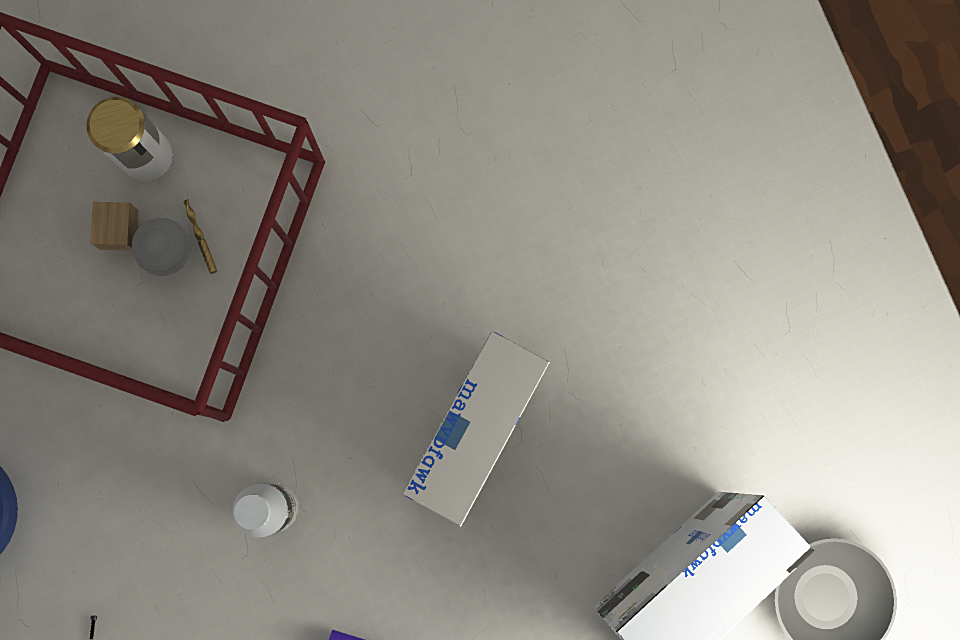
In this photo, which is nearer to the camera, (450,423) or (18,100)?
(450,423)

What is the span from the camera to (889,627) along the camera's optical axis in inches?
51.92

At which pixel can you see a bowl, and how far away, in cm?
[837,595], 135.8 cm

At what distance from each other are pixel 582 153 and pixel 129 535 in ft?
1.93

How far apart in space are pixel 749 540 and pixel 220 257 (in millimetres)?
590

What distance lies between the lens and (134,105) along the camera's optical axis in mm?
1271

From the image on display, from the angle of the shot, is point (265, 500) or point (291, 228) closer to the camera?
point (265, 500)

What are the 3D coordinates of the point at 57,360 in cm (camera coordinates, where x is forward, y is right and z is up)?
(121.7, -37.0, -3.5)

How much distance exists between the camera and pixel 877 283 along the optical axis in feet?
4.58

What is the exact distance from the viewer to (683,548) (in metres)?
1.24

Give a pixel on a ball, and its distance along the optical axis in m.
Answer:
[161,246], 1.333 m

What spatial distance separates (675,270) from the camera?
4.575ft

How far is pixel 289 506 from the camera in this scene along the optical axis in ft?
4.23

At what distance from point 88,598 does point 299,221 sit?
42.1cm

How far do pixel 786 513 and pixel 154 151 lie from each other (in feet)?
2.32

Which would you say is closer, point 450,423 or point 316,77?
point 450,423

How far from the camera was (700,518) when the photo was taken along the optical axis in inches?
51.70

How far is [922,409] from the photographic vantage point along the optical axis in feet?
4.54

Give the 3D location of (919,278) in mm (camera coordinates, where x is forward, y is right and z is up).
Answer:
(1397, 441, 42)
